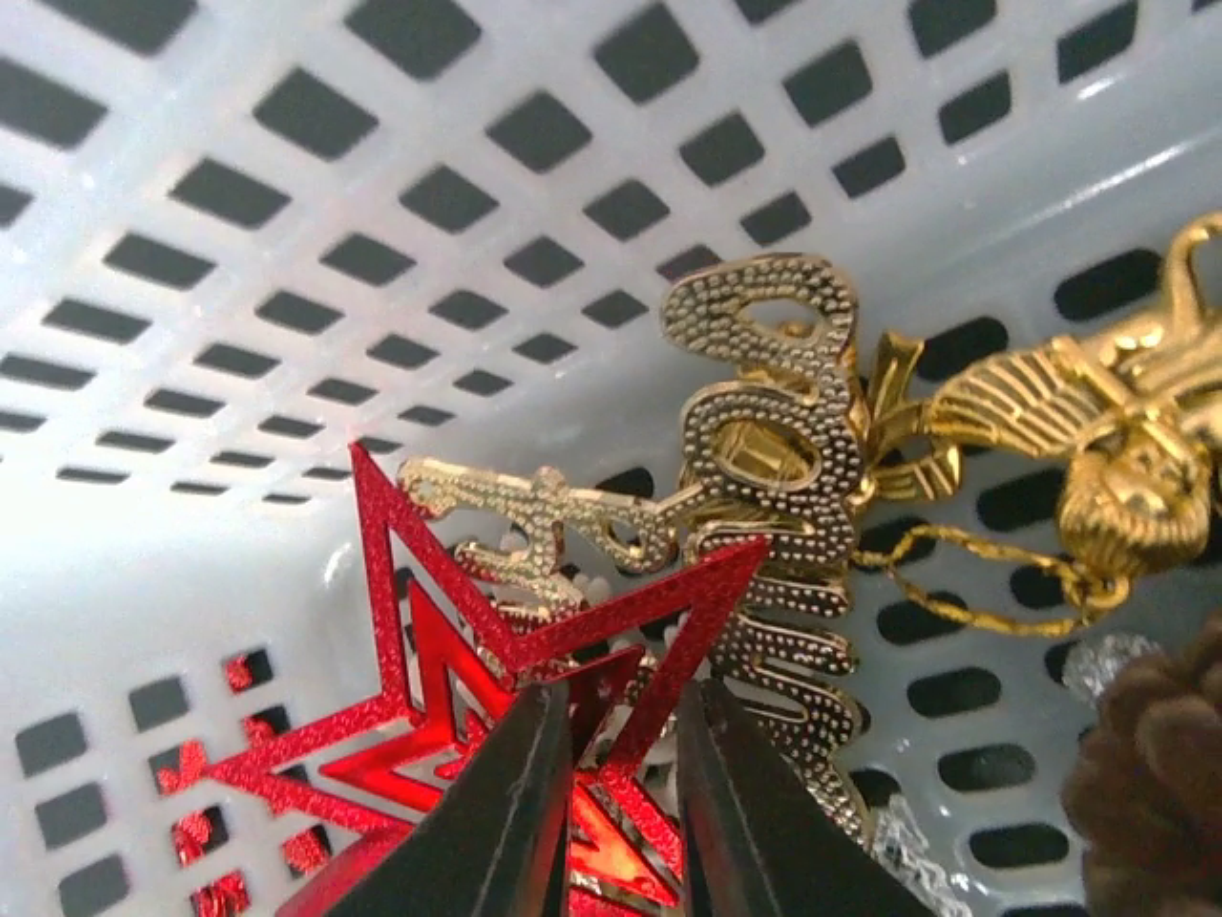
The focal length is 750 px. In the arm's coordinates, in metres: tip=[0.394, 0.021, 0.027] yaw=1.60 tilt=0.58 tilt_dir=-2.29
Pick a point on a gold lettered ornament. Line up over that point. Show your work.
Gold lettered ornament: pixel (764, 480)
Spot straight below the gripper: (624, 721)
Gap right in the picture ≈ 0.017 m
Gap up in the picture ≈ 0.032 m
Picture right, in the arm's axes = (cos(yaw), sin(yaw)) = (cos(1.60), sin(1.60)) = (-0.029, 1.000)
Picture up, in the arm's axes = (-sin(yaw), cos(yaw)) = (-1.000, -0.029)
Move = gap right · picture right + gap up · picture up = 0.017 · (-0.029, 1.000) + 0.032 · (-1.000, -0.029) = (-0.032, 0.016) m
Target = tip + move = (0.394, 0.021) + (-0.032, 0.016) = (0.362, 0.037) m
Distance to move = √((-0.032)² + 0.016²) = 0.036 m
Lined up to begin with (within 0.02 m)? 0.036 ≥ 0.02, so no
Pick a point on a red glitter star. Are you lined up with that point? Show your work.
Red glitter star: pixel (461, 660)
Spot straight below the gripper: (624, 721)
Gap right in the picture ≈ -0.022 m
Gap up in the picture ≈ 0.007 m
Picture right, in the arm's axes = (cos(yaw), sin(yaw)) = (cos(1.60), sin(1.60)) = (-0.029, 1.000)
Picture up, in the arm's axes = (-sin(yaw), cos(yaw)) = (-1.000, -0.029)
Move = gap right · picture right + gap up · picture up = -0.022 · (-0.029, 1.000) + 0.007 · (-1.000, -0.029) = (-0.006, -0.022) m
Target = tip + move = (0.394, 0.021) + (-0.006, -0.022) = (0.388, -0.001) m
Distance to move = √((-0.006)² + (-0.022)²) = 0.023 m
Lined up (within 0.02 m)? 0.023 ≥ 0.02, so no
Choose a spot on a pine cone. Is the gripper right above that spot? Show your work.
Pine cone: pixel (1156, 767)
Spot straight below the gripper: (624, 721)
Gap right in the picture ≈ 0.053 m
Gap up in the picture ≈ 0.011 m (as if seen from straight overhead; perspective puts the point's pixel below the landing spot)
Picture right, in the arm's axes = (cos(yaw), sin(yaw)) = (cos(1.60), sin(1.60)) = (-0.029, 1.000)
Picture up, in the arm's axes = (-sin(yaw), cos(yaw)) = (-1.000, -0.029)
Move = gap right · picture right + gap up · picture up = 0.053 · (-0.029, 1.000) + 0.011 · (-1.000, -0.029) = (-0.013, 0.053) m
Target = tip + move = (0.394, 0.021) + (-0.013, 0.053) = (0.381, 0.074) m
Distance to move = √((-0.013)² + 0.053²) = 0.055 m
Lined up (within 0.02 m)? 0.055 ≥ 0.02, so no
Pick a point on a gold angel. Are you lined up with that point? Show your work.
Gold angel: pixel (1098, 440)
Spot straight below the gripper: (624, 721)
Gap right in the picture ≈ 0.050 m
Gap up in the picture ≈ 0.037 m
Picture right, in the arm's axes = (cos(yaw), sin(yaw)) = (cos(1.60), sin(1.60)) = (-0.029, 1.000)
Picture up, in the arm's axes = (-sin(yaw), cos(yaw)) = (-1.000, -0.029)
Move = gap right · picture right + gap up · picture up = 0.050 · (-0.029, 1.000) + 0.037 · (-1.000, -0.029) = (-0.038, 0.049) m
Target = tip + move = (0.394, 0.021) + (-0.038, 0.049) = (0.356, 0.070) m
Distance to move = √((-0.038)² + 0.049²) = 0.062 m
Lined up (within 0.02 m)? 0.062 ≥ 0.02, so no
